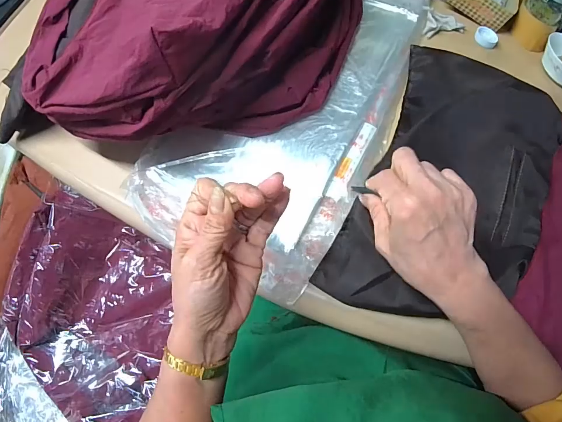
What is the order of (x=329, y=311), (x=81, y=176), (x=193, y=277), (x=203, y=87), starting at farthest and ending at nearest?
1. (x=81, y=176)
2. (x=329, y=311)
3. (x=203, y=87)
4. (x=193, y=277)

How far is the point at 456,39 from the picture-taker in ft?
1.63

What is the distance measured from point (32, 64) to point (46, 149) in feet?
0.60

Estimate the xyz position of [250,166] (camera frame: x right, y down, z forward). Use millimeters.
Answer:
(-37, -54, 435)

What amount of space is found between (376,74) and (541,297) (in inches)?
14.56

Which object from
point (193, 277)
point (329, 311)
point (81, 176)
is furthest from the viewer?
point (81, 176)

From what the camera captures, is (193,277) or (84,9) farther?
(84,9)

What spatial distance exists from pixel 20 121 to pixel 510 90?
0.76 meters

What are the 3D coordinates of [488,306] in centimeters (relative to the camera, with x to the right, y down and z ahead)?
(16.8, 8.1, 25.3)

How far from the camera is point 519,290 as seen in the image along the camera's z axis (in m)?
0.34

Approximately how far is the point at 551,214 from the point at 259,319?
416mm

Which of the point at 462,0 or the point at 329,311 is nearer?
the point at 329,311

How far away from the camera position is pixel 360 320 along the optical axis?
372mm

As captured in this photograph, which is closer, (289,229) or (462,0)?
(289,229)

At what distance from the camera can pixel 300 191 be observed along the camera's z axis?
42.9 cm

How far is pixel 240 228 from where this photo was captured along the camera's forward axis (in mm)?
281

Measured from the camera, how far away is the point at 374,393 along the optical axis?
258 mm

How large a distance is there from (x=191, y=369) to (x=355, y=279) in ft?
0.59

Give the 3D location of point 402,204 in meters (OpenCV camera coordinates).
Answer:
(0.089, -0.005, 0.253)

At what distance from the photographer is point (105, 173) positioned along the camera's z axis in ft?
1.48

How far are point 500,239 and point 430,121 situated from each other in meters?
0.17

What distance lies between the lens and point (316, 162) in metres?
0.43

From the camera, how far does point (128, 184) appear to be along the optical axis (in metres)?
0.43
